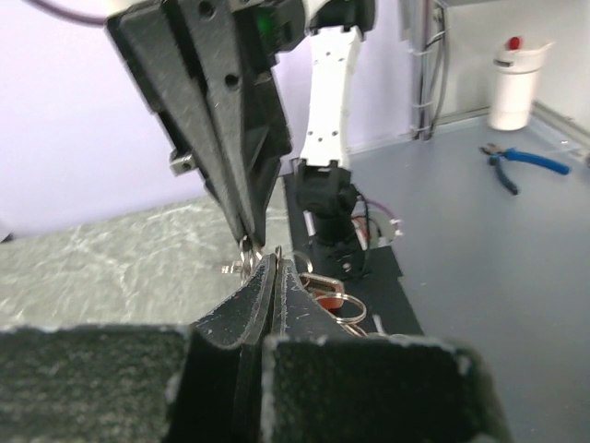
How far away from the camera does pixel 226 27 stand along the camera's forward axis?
0.535 feet

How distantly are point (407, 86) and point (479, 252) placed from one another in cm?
41.1

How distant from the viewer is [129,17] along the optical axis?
16.0 cm

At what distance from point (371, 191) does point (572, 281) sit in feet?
1.127

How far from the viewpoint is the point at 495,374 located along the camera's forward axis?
40.2 cm

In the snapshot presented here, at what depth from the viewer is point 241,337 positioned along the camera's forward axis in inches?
2.86

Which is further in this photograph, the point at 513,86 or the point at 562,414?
the point at 513,86

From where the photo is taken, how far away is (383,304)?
1.641 feet

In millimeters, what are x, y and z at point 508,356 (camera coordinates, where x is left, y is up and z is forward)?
(-249, -154, 414)

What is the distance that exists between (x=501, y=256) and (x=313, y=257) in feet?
0.920

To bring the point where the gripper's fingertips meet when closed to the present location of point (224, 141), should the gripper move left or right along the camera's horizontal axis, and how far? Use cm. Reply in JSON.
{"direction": "left", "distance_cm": 2.7}

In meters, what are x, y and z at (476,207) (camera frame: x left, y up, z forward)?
(-0.308, 0.028, 0.605)

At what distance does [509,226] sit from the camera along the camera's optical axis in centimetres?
55.9

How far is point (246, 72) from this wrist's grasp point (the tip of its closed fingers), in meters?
0.104

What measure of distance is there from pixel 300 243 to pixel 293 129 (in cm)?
30.1

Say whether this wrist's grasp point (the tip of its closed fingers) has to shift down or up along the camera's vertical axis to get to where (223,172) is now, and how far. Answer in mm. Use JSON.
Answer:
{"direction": "up", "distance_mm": 42}

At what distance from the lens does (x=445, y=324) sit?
0.460m

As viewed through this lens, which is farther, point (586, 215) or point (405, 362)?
point (586, 215)

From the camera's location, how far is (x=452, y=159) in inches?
28.38

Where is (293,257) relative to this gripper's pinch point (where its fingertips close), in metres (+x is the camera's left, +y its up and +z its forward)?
(-0.006, -0.040, 0.463)

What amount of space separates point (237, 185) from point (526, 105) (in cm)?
77.9

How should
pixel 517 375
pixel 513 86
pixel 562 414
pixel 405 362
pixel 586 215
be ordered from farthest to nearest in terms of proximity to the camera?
pixel 513 86
pixel 586 215
pixel 517 375
pixel 562 414
pixel 405 362

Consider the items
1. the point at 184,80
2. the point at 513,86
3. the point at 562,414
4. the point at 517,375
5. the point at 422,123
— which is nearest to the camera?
the point at 184,80

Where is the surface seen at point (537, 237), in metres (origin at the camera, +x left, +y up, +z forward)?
(-0.363, -0.021, 0.531)

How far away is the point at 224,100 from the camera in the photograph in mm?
170

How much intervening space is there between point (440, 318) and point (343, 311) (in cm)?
12.7

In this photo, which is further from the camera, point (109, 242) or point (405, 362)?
point (109, 242)
